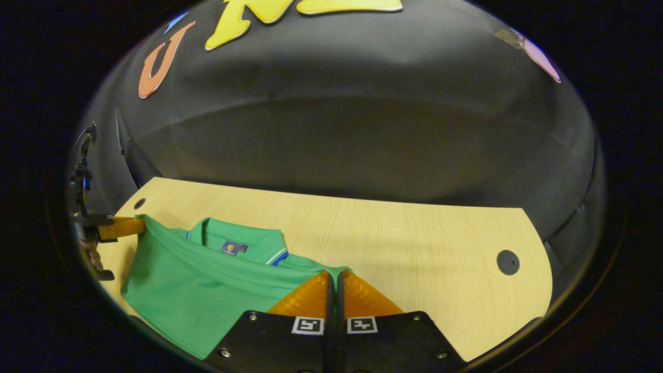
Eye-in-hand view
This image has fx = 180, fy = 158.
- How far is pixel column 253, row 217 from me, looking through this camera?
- 27.9cm
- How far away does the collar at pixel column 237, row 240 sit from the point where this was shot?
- 22.8cm
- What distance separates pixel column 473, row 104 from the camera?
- 17.0cm
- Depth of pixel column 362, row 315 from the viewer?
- 7.1cm
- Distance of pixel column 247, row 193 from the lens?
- 34.0cm
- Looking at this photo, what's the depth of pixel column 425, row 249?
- 20.6cm
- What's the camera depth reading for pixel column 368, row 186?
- 30.3cm
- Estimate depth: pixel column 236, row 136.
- 29.0cm
